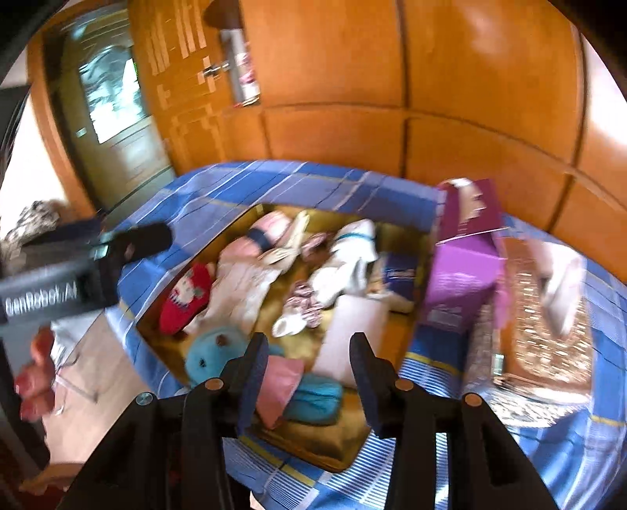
distance camera to the spot at column 177, row 122: 1236 millimetres.
depth at the spot at column 318, row 370: 212 millimetres.
distance from camera to the spot at column 160, row 310: 269 millimetres.
depth at the spot at column 140, row 154: 2424 millimetres.
the spot at column 397, row 155 camera distance: 466 millimetres.
camera-nearest of the spot at column 403, row 290 and the spot at column 216, row 119: The spot at column 403, row 290.
